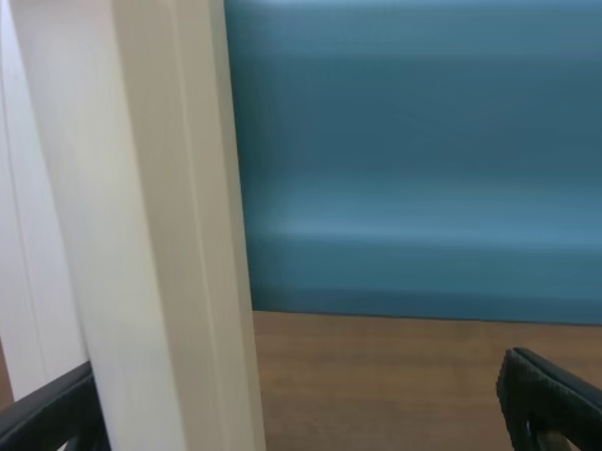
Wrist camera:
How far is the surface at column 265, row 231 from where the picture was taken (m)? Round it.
about 0.10 meters
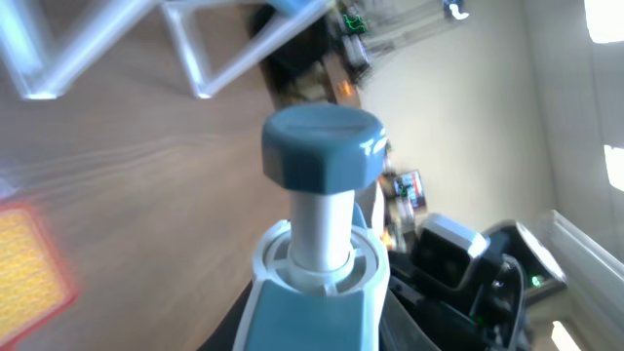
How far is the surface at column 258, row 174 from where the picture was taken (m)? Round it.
about 0.73 meters
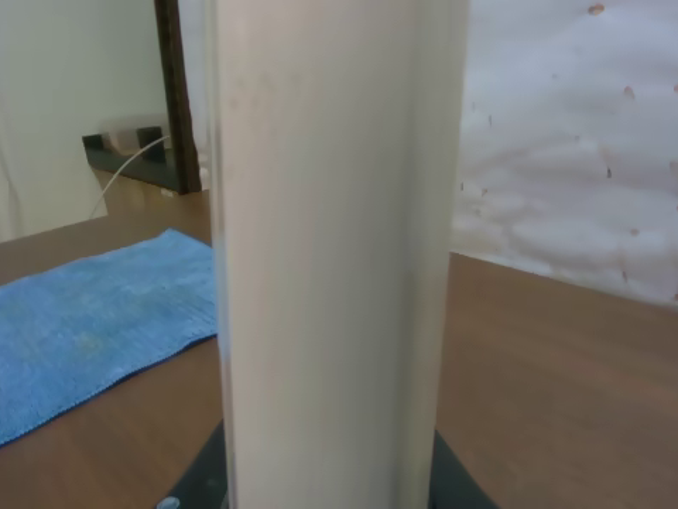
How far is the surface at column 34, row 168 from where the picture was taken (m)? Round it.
about 1.42 meters
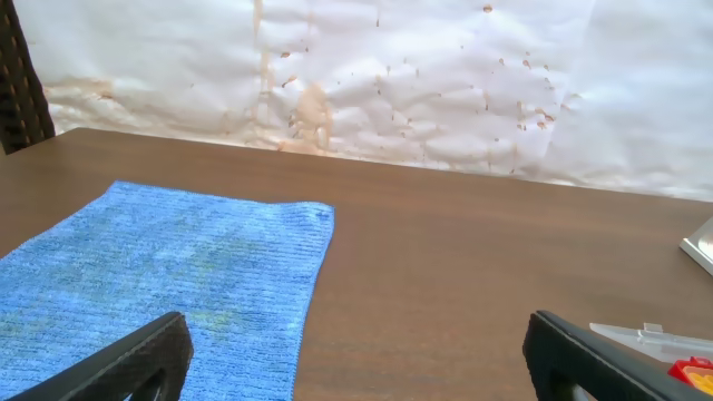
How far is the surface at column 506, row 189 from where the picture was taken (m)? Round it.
about 0.57 meters
